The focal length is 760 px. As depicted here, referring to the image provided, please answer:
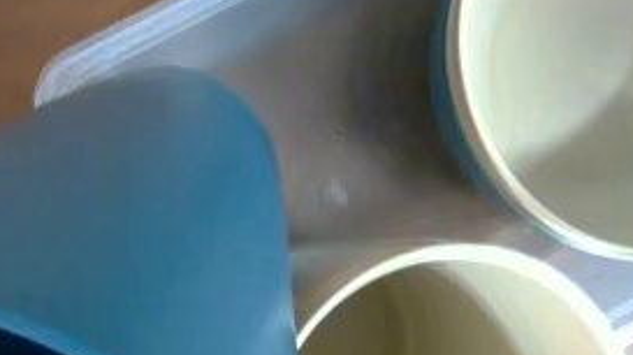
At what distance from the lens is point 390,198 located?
14.75 inches

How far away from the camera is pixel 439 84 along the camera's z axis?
0.359 meters

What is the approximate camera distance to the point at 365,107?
0.374m

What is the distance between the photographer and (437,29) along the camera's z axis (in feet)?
1.199

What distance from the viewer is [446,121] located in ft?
1.208

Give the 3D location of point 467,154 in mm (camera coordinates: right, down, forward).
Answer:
(70, -10, 357)

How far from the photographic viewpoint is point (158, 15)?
0.262 meters

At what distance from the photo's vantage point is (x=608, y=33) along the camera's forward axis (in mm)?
364

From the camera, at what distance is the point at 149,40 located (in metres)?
0.270

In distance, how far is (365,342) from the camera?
34.8 centimetres
